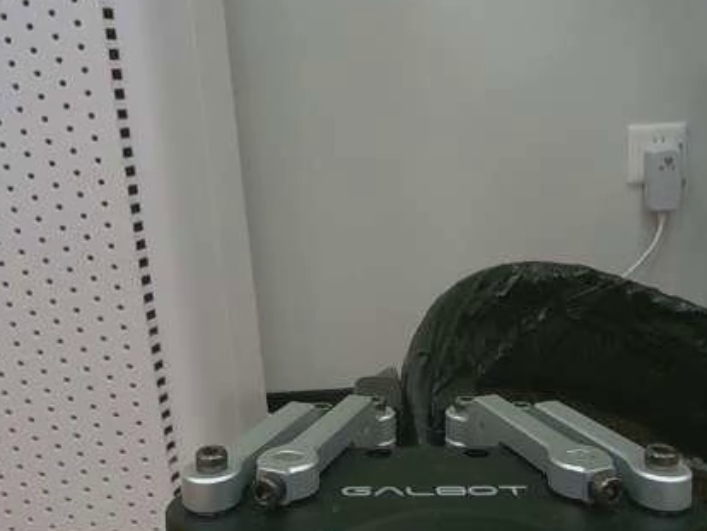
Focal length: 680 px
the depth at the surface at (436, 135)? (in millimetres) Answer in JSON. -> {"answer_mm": 948}
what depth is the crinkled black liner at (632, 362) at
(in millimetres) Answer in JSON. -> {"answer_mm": 303}
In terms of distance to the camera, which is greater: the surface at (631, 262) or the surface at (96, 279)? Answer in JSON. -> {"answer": "surface at (631, 262)"}
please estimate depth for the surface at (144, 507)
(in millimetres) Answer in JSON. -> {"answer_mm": 562}
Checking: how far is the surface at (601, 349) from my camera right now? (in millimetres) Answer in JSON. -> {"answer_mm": 304}
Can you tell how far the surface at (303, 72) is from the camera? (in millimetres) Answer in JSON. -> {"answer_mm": 932}
